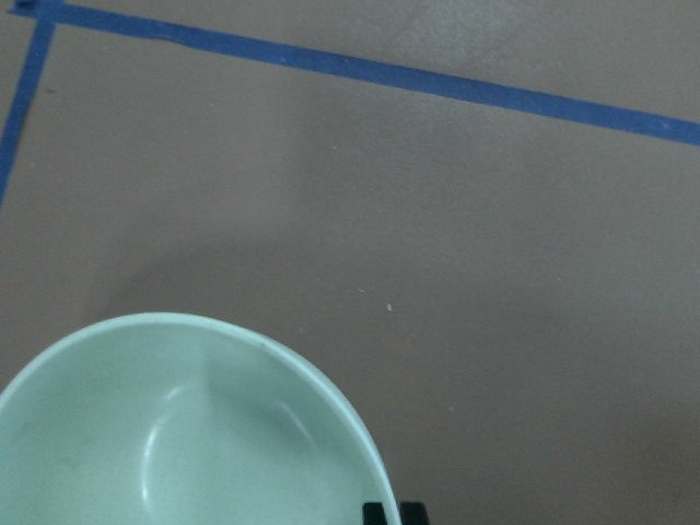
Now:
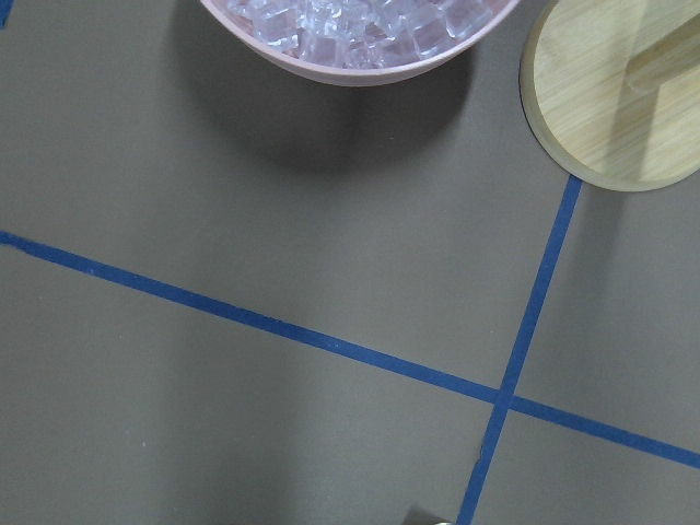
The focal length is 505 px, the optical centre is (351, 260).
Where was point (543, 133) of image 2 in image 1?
out of view
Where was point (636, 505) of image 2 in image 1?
out of view
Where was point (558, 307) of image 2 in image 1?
out of view
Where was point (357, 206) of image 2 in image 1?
out of view
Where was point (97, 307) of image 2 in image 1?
[301, 108]
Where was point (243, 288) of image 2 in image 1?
[513, 57]
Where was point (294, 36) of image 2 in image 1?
out of view
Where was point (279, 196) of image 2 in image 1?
out of view
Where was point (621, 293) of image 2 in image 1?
out of view
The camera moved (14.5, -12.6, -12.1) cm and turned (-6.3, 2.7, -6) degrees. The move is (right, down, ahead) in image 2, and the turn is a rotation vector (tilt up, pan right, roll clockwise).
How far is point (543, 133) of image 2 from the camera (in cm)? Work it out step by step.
Match in image 1: out of view, so can't triangulate
Estimated depth: about 33.9 cm
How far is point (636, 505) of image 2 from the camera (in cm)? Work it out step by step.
Match in image 1: out of view, so can't triangulate
Estimated depth: about 34.6 cm
